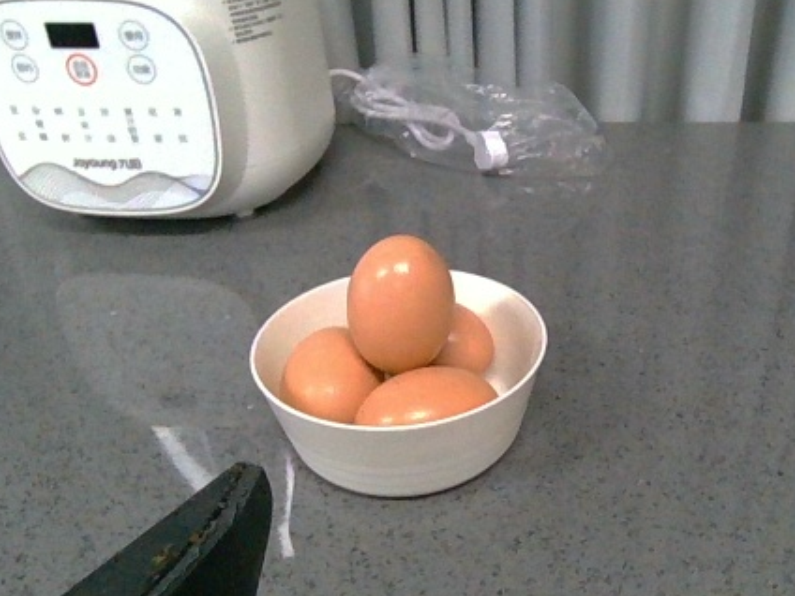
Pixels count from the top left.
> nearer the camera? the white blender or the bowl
the bowl
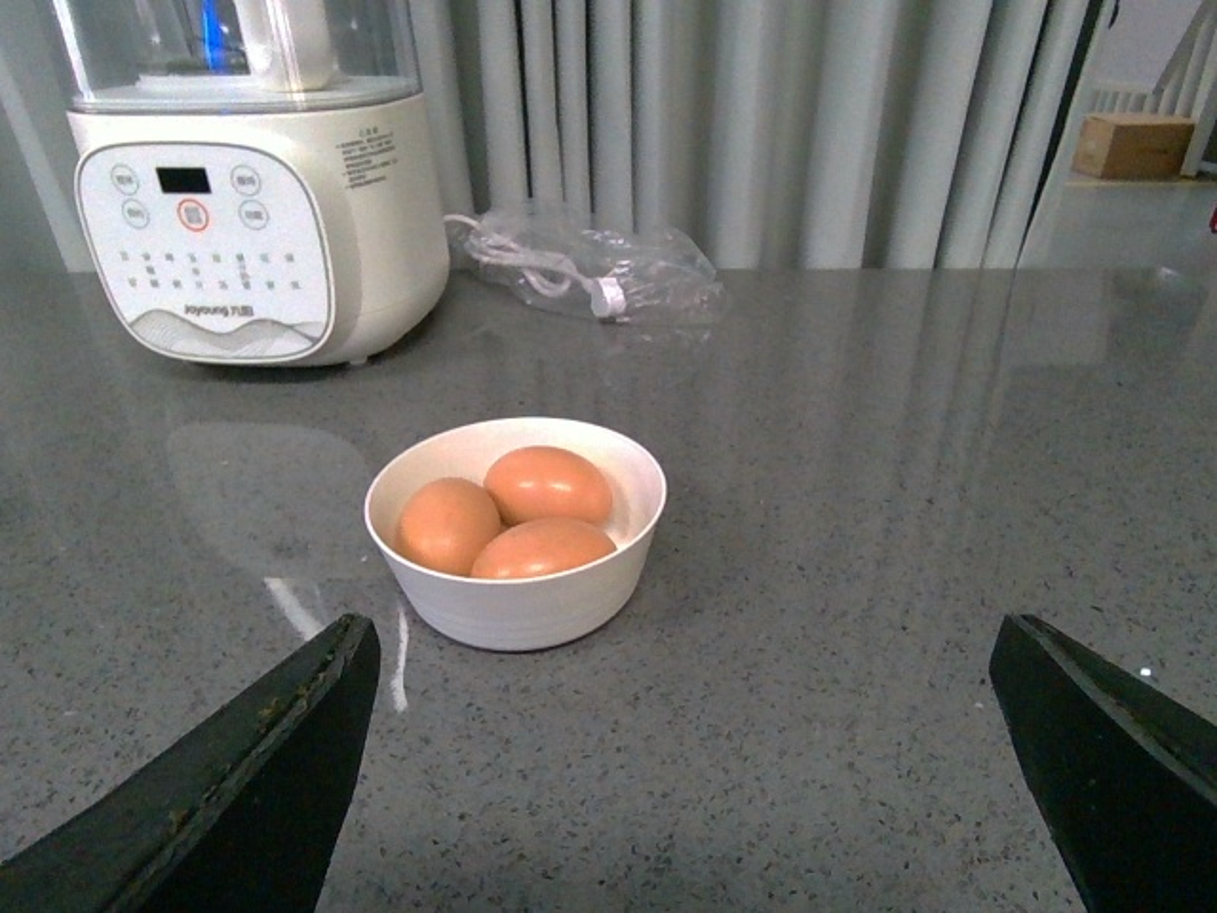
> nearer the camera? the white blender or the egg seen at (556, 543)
the egg
